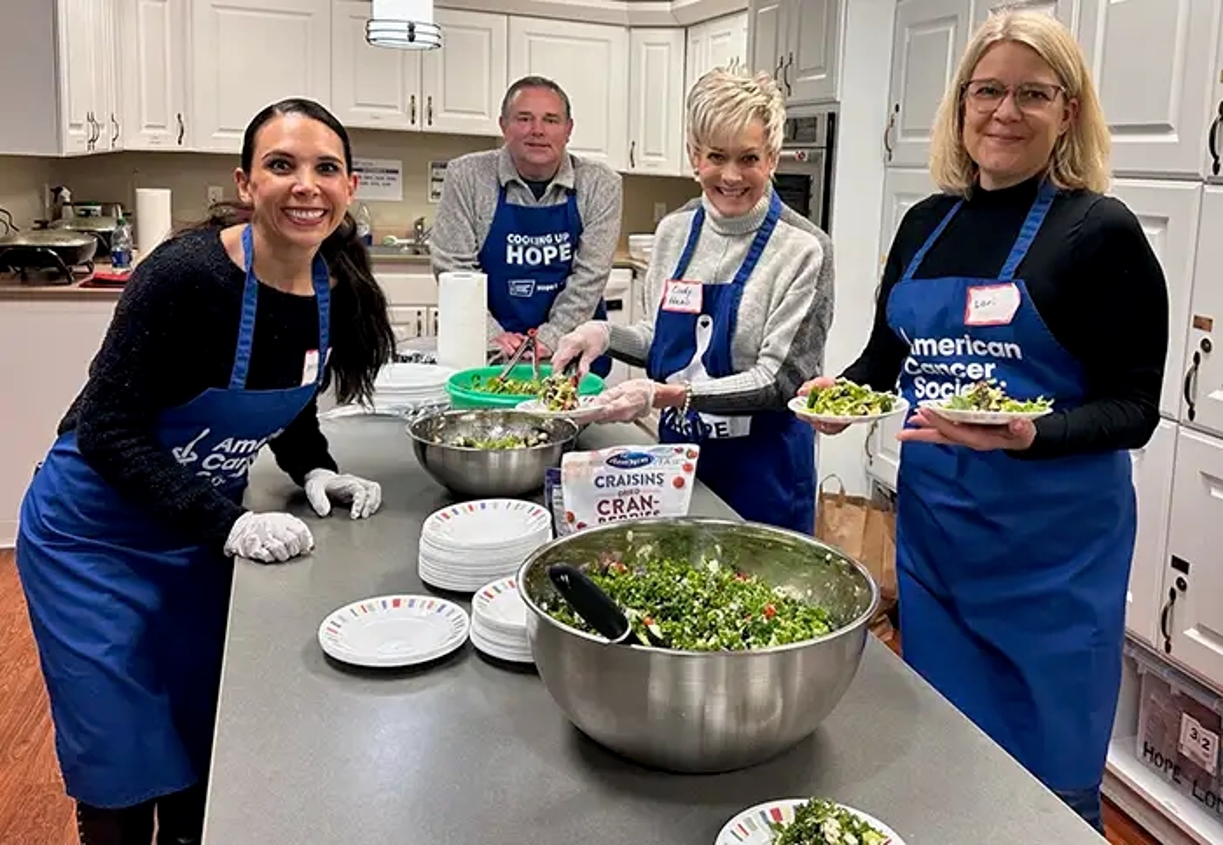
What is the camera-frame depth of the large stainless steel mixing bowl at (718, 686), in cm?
105.0
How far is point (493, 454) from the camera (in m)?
1.908
